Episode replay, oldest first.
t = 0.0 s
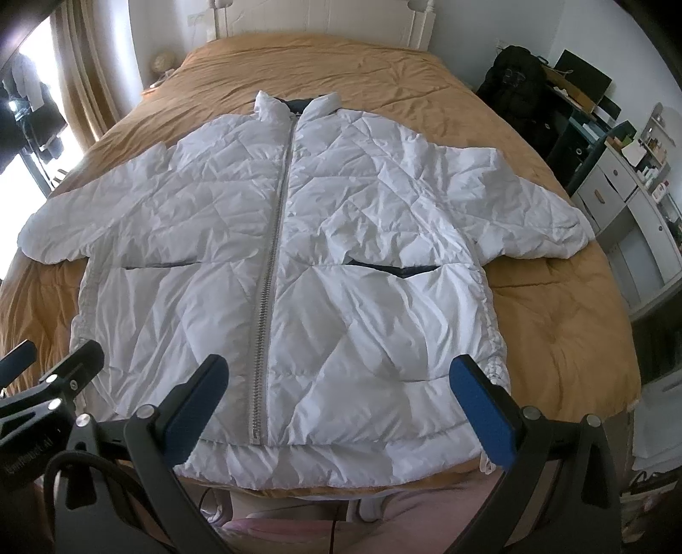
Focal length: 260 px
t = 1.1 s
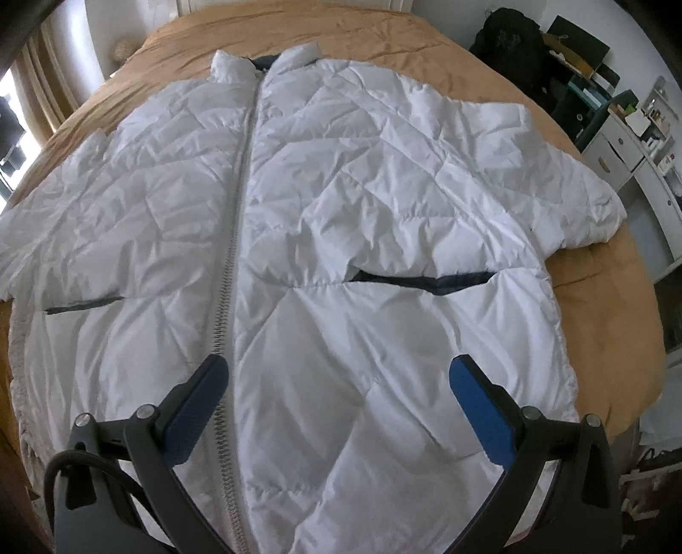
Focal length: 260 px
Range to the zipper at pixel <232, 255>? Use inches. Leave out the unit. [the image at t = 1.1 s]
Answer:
7.6
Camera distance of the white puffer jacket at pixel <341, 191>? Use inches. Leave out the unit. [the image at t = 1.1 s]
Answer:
8.7
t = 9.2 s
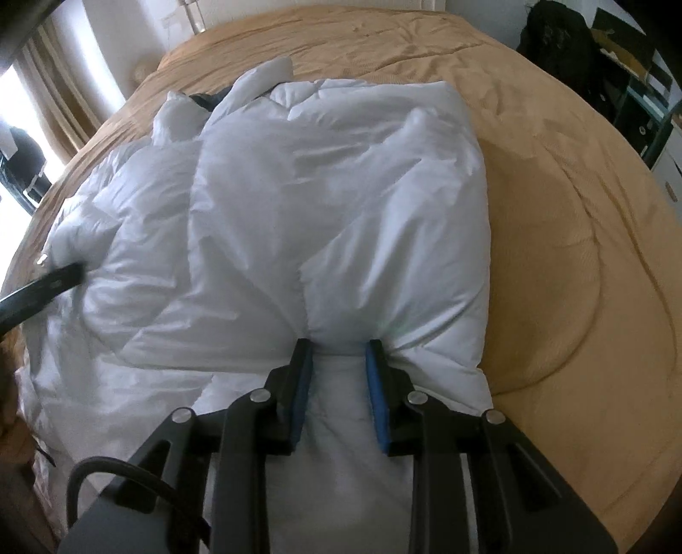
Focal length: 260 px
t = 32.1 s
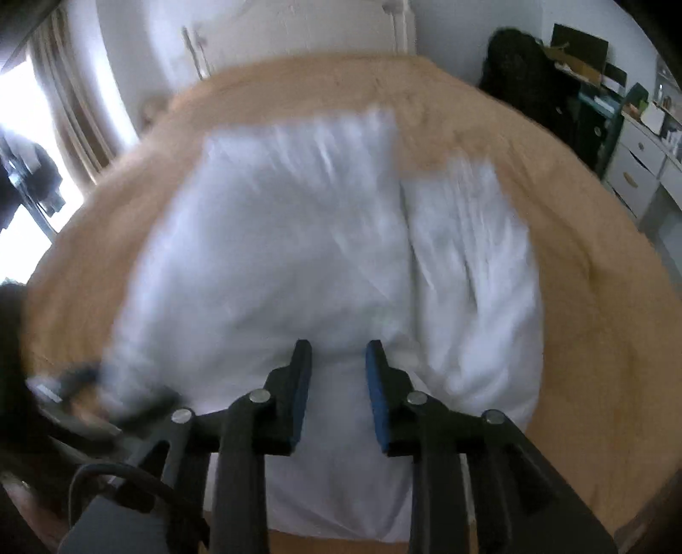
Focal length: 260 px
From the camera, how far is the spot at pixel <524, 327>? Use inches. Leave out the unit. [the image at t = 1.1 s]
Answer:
6.0
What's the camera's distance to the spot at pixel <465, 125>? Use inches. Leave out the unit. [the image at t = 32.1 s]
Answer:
12.8
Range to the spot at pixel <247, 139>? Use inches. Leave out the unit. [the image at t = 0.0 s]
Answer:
17.3
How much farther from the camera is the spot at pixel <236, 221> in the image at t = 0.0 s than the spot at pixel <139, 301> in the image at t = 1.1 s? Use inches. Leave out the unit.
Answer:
7.3
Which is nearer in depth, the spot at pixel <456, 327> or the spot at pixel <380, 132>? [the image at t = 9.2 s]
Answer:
spot at pixel <456, 327>
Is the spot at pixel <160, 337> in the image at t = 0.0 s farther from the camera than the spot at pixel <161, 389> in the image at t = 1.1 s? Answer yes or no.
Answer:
yes
